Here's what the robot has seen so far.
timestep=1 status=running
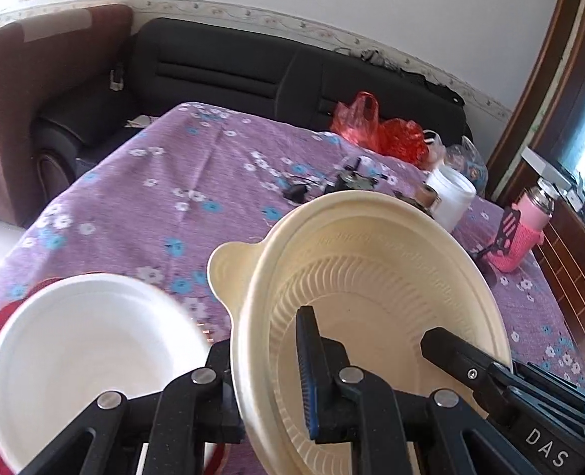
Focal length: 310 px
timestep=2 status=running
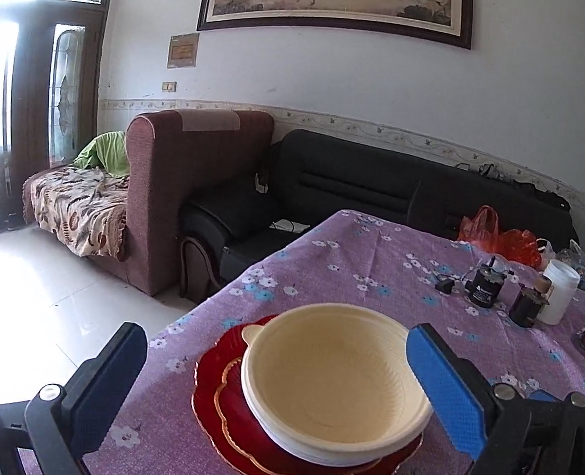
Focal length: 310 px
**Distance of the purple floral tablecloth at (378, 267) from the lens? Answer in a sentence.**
Measured from the camera, the purple floral tablecloth at (378, 267) is 0.58 m away.

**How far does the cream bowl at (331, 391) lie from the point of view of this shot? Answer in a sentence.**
The photo places the cream bowl at (331, 391) at a depth of 0.24 m.

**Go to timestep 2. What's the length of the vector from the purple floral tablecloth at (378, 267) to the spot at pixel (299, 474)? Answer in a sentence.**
The distance of the purple floral tablecloth at (378, 267) from the spot at pixel (299, 474) is about 0.44 m.

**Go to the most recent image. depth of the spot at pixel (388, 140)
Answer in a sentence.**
In camera coordinates, the spot at pixel (388, 140) has a depth of 1.73 m.

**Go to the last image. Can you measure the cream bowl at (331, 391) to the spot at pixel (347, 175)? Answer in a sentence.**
The real-world distance between the cream bowl at (331, 391) and the spot at pixel (347, 175) is approximately 1.49 m.

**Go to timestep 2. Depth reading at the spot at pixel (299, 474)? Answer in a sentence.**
The z-distance from the camera to the spot at pixel (299, 474) is 0.18 m.

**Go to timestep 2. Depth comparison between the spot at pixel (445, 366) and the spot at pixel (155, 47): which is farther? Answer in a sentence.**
Between the spot at pixel (445, 366) and the spot at pixel (155, 47), the object deeper in the scene is the spot at pixel (155, 47).

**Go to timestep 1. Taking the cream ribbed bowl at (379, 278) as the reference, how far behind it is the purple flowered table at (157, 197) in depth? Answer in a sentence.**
The difference in camera distance, the purple flowered table at (157, 197) minus the cream ribbed bowl at (379, 278), is 0.23 m.

